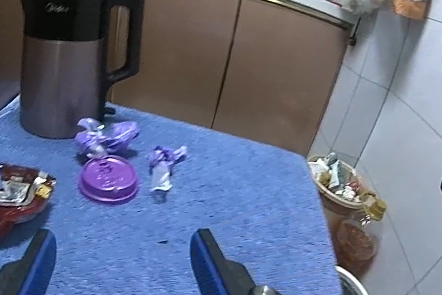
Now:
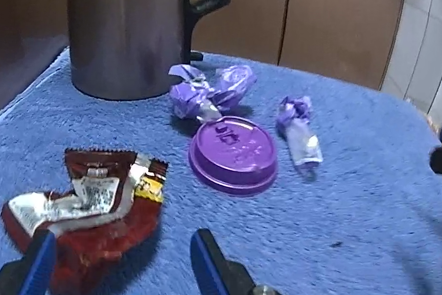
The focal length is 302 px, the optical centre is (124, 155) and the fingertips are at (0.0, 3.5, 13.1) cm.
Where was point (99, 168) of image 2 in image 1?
[18, 176]
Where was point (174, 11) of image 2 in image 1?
[93, 79]
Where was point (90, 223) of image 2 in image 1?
[7, 204]
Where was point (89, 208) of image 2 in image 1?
[11, 199]
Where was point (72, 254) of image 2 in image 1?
out of view
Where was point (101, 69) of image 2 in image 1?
[37, 114]
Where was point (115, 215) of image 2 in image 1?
[23, 203]
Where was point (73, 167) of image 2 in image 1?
[3, 174]
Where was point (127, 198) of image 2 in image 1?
[31, 195]
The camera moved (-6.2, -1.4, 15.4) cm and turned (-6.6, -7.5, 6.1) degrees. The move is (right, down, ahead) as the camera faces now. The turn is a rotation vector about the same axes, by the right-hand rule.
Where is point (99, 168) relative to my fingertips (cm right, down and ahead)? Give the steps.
Same point in image 1: (18, 176)
Lens distortion: too large to triangulate
Estimated depth ≈ 19.8 cm
Right of the camera = (x - centre x) × depth / focal length = (99 - 124) × 19.8 / 302 = -1.6 cm
Down from the camera = (y - centre y) × depth / focal length = (168 - 155) × 19.8 / 302 = 0.9 cm
From the fingertips = (right, down, depth) - fingertips = (-1.6, 0.9, 19.8) - (0.0, 3.5, 13.1) = (-1.6, -2.6, 6.7) cm
Would the fingertips close on that exact spot? no
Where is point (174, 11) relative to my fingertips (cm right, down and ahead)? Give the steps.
Same point in image 1: (93, 79)
Lens distortion: too large to triangulate
Estimated depth ≈ 30.3 cm
Right of the camera ≈ 5.6 cm
Down from the camera ≈ -16.0 cm
From the fingertips = (right, down, depth) - fingertips = (5.6, -16.0, 30.3) - (0.0, 3.5, 13.1) = (5.6, -19.5, 17.2) cm
Would the fingertips close on that exact spot? no
